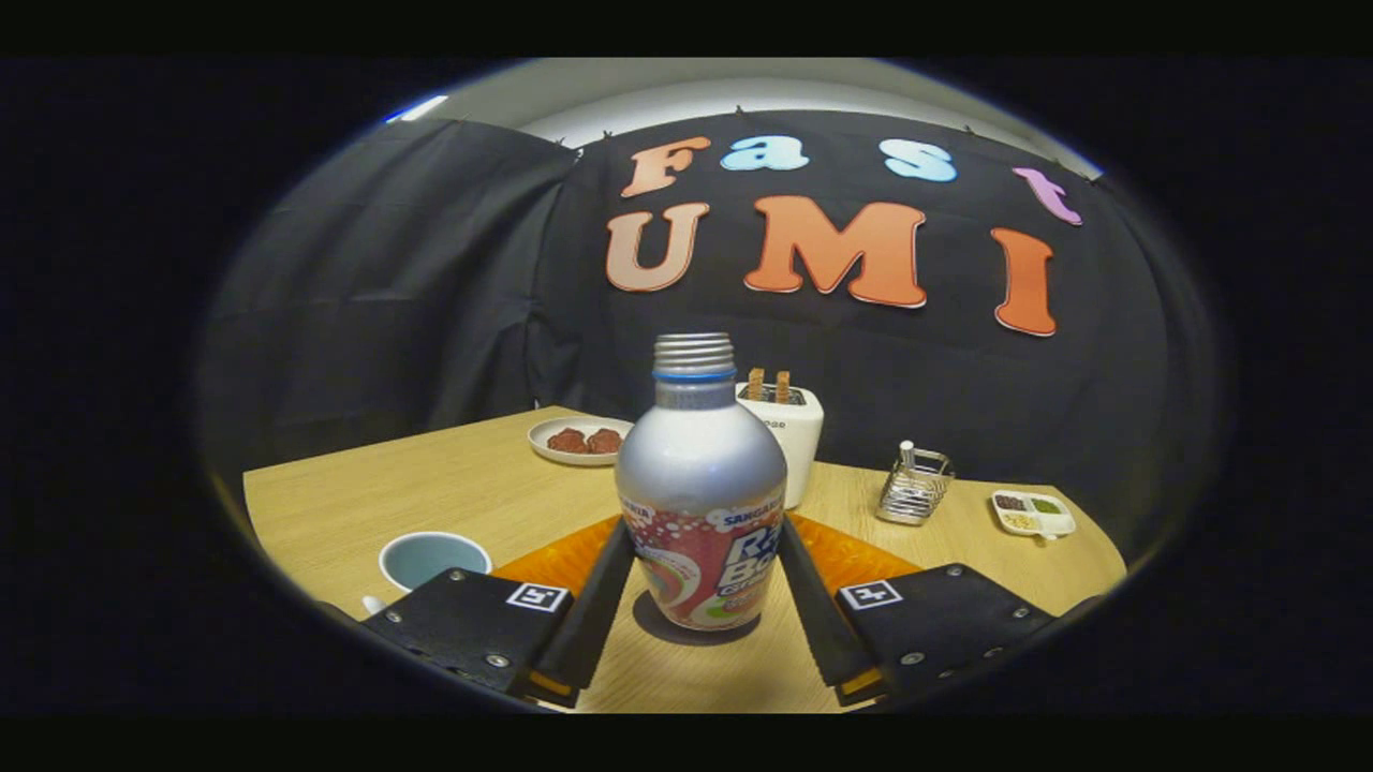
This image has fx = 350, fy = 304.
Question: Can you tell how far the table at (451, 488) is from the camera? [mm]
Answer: 377 mm

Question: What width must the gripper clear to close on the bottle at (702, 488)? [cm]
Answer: 5.9 cm

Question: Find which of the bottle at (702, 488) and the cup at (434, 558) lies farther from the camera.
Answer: the cup

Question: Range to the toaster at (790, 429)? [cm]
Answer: 40.2 cm

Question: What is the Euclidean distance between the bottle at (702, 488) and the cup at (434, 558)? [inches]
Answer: 9.3 in

